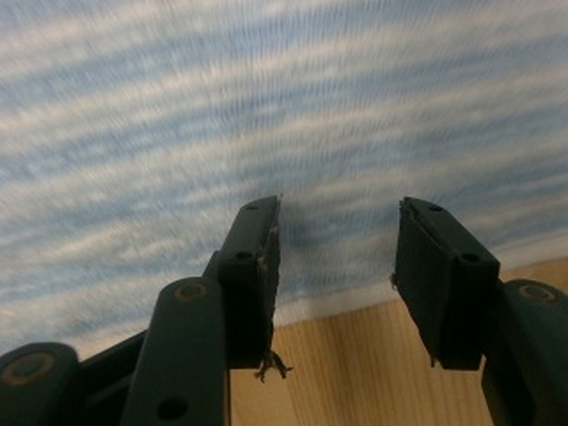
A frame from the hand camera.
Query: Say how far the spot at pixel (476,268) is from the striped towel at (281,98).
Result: I'd say 0.069 m.
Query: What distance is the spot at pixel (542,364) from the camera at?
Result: 0.053 m or so.
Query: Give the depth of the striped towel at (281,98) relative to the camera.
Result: About 0.110 m from the camera.
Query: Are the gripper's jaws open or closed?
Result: The gripper's jaws are open, with a gap between them.
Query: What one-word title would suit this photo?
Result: Gripper
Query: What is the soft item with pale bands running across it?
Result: It is a striped cloth that looks like a towel.
